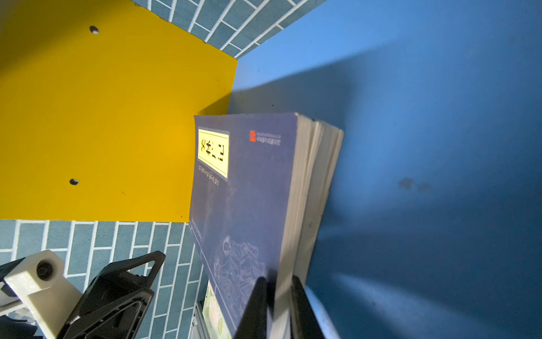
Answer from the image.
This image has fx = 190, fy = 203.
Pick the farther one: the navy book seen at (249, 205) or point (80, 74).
Point (80, 74).
